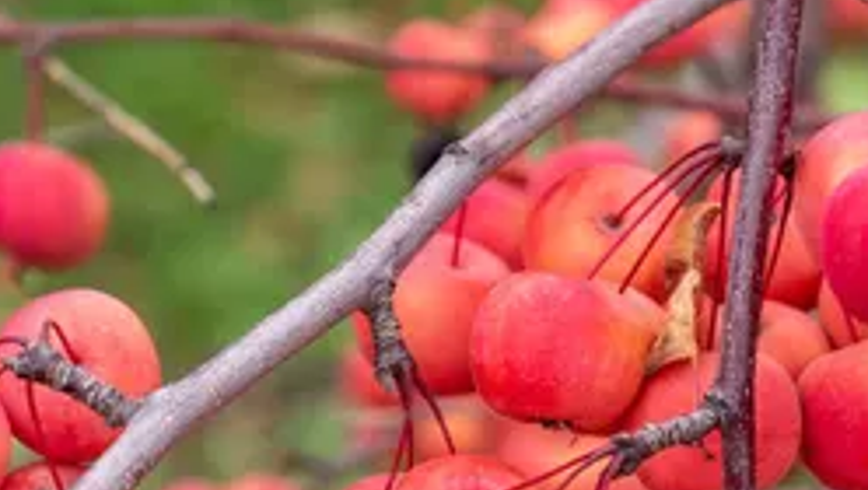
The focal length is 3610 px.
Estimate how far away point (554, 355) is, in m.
0.449
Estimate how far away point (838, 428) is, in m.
0.452
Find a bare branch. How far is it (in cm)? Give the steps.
Location: (131, 127)
Edges: (43, 57), (215, 197)
Apparent size = sqrt((215 - 43)**2 + (197 - 57)**2) = 222 px
True size ~ 3.6 cm
Depth = focal length * true size / apparent size = 3610 * 3.6 / 222 = 58.5 cm
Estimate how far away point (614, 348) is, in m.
0.449
